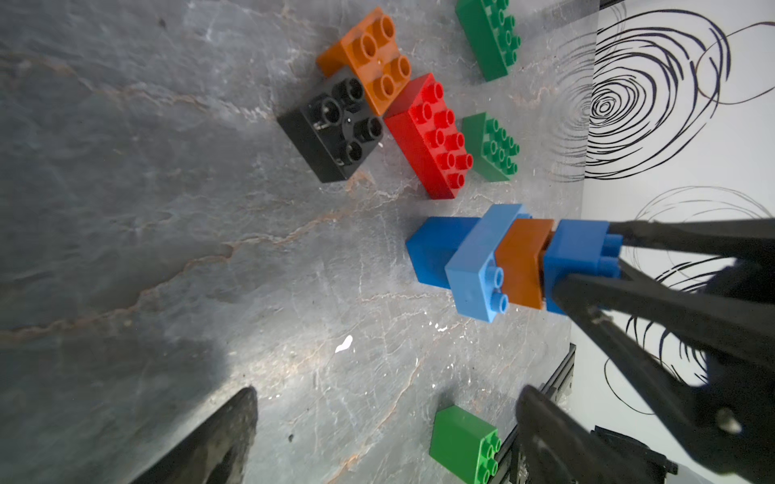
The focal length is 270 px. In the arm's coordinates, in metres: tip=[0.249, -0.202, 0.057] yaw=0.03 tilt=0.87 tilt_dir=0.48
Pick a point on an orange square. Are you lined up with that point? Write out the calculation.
Orange square: at (367, 49)
Where the gripper would land if lowered vertically: (308, 348)
Error right in the image ≈ 0.022 m
Error up in the image ≈ 0.125 m
Image right, in the arm's axes = (cos(yaw), sin(yaw)) = (cos(0.03), sin(0.03)) = (1.000, 0.030)
Image up, in the arm's axes = (-sin(yaw), cos(yaw)) = (-0.030, 1.000)
Move = error right × image right + error up × image up = 0.022 × (1.000, 0.030) + 0.125 × (-0.030, 1.000) = (0.018, 0.126) m
Goal = tip + move = (0.249, -0.202) + (0.018, 0.126) = (0.267, -0.076) m
Distance to move = √(0.018² + 0.126²) = 0.127 m
Lined up (within 0.02 m)? 0.127 ≥ 0.02, so no
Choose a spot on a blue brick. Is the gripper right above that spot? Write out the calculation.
Blue brick: at (582, 251)
Where the gripper would land if lowered vertically: (308, 348)
Error right in the image ≈ 0.075 m
Error up in the image ≈ 0.045 m
Image right, in the arm's axes = (cos(yaw), sin(yaw)) = (cos(0.03), sin(0.03)) = (1.000, 0.030)
Image up, in the arm's axes = (-sin(yaw), cos(yaw)) = (-0.030, 1.000)
Move = error right × image right + error up × image up = 0.075 × (1.000, 0.030) + 0.045 × (-0.030, 1.000) = (0.074, 0.047) m
Goal = tip + move = (0.249, -0.202) + (0.074, 0.047) = (0.323, -0.155) m
Distance to move = √(0.074² + 0.047²) = 0.088 m
Lined up (within 0.02 m)? 0.088 ≥ 0.02, so no
